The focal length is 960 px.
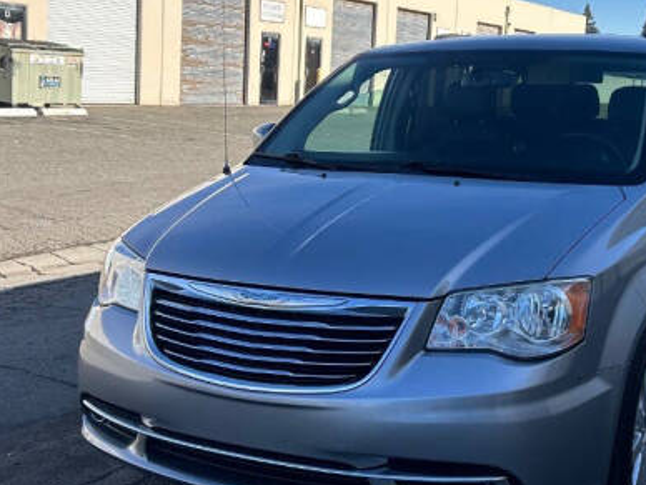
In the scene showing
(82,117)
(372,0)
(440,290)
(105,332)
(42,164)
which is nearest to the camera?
(440,290)

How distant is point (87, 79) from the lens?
88.9ft

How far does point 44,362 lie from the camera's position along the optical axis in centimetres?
533

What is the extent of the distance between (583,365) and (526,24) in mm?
48547

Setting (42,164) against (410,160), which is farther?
(42,164)

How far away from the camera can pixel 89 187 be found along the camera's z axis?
11.5 meters

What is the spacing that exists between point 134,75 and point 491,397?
88.7 ft

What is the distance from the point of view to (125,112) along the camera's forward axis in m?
25.3

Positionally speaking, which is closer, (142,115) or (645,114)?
(645,114)

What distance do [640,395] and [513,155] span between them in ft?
3.58

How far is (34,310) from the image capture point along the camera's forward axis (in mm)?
6456

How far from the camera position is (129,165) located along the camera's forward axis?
45.9 feet

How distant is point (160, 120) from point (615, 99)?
20.3 metres

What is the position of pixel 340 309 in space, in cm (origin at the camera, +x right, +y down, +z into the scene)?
(5, 19, 275)

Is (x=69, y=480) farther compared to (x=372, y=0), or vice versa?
(x=372, y=0)

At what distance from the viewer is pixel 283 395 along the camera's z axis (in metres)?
2.77

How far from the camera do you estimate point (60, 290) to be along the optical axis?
23.0ft

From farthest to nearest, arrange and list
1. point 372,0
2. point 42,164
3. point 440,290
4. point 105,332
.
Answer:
point 372,0
point 42,164
point 105,332
point 440,290

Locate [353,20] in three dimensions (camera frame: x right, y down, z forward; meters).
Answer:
(1.21, -8.60, 37.26)

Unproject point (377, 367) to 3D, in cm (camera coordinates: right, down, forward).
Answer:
(15, 35, 272)

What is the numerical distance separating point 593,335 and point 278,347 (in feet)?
3.03

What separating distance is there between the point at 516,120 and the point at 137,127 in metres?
17.7

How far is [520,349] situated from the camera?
272cm
